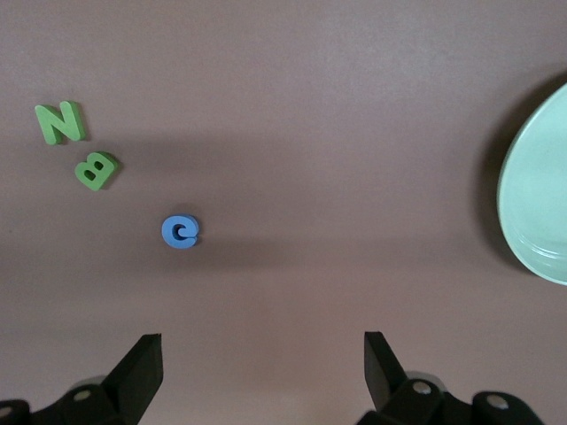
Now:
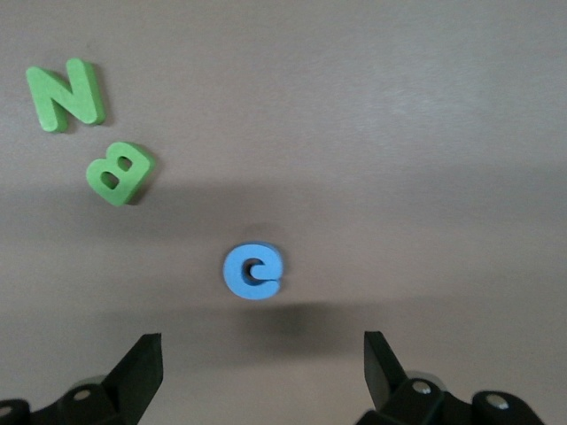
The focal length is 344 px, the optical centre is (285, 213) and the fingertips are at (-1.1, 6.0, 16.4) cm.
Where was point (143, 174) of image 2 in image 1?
[110, 172]
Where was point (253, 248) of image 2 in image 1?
[179, 218]
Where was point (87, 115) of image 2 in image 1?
[74, 135]
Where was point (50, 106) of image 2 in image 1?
[50, 129]
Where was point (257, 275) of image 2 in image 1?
[182, 234]
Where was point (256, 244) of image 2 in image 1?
[180, 216]
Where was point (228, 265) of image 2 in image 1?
[164, 228]
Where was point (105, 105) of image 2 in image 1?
[85, 128]
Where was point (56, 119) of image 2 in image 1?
[54, 137]
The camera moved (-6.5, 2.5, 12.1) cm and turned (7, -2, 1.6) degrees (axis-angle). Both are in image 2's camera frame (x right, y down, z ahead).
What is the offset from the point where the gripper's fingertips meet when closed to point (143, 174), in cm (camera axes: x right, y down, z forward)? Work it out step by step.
In image 1: (110, 172)
Lens distortion: small
Without the rotation = (110, 172) rotated by (-7, 2, -1.6) degrees = (125, 219)
Disparity in y = 219 - 174 = 45 px
Pixels from centre = 219 - 213 = 6 px
Depth = (focal length * move down - pixels from centre * move ahead) / disparity = (344 * 2.5 - 6 * 12.1) / 45 = (860 - 72.6) / 45 = 787.4 / 45 = 17.5 cm
Right of the camera = (x - centre x) * depth / focal length = (143 - 285) * 17.5 / 344 = -7.2 cm
Down from the camera = (y - centre y) * depth / focal length = (174 - 213) * 17.5 / 344 = -2.0 cm
From the fingertips = (right, down, depth) - fingertips = (-7.2, -2.0, 17.5) - (-1.1, 6.0, 16.4) = (-6.1, -8.0, 1.1) cm
Would closing now pinch that exact spot? no
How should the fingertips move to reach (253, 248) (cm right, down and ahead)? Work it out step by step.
In image 1: (179, 218)
Lens distortion: small
Without the rotation = (179, 218) rotated by (-7, 2, -1.6) degrees = (192, 263)
Disparity in x = 192 - 253 = -61 px
Pixels from centre = 192 - 285 = -93 px
Depth = (focal length * move right - pixels from centre * move ahead) / disparity = (344 * (-6.5) - (-93) * 12.1) / (-61) = (-2236 - (-1125.3)) / (-61) = -1110.7 / (-61) = 18.2 cm
Right of the camera = (x - centre x) * depth / focal length = (253 - 285) * 18.2 / 344 = -1.7 cm
Down from the camera = (y - centre y) * depth / focal length = (248 - 213) * 18.2 / 344 = 1.9 cm
From the fingertips = (right, down, depth) - fingertips = (-1.7, 1.9, 18.2) - (-1.1, 6.0, 16.4) = (-0.6, -4.1, 1.8) cm
Would closing now pinch that exact spot? no
